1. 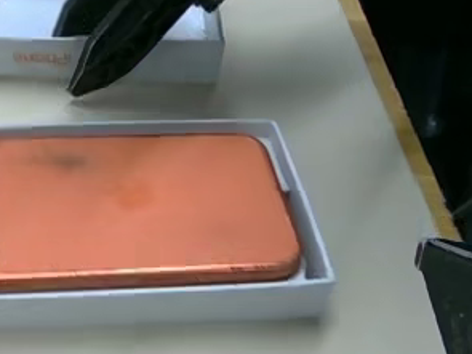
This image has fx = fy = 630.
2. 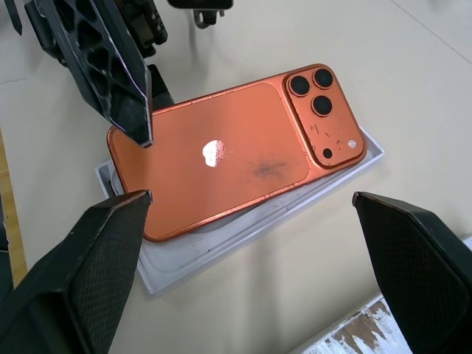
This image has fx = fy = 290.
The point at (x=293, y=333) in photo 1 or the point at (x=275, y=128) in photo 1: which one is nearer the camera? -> The point at (x=293, y=333) in photo 1
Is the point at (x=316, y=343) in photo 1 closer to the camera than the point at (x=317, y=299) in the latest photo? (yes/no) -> No
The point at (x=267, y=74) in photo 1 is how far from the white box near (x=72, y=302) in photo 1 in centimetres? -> 17.2 centimetres
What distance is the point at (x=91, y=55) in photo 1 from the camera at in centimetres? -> 28.1 centimetres
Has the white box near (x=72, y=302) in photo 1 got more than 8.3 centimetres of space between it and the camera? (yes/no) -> Yes
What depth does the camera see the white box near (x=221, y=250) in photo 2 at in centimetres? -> 18.2 centimetres
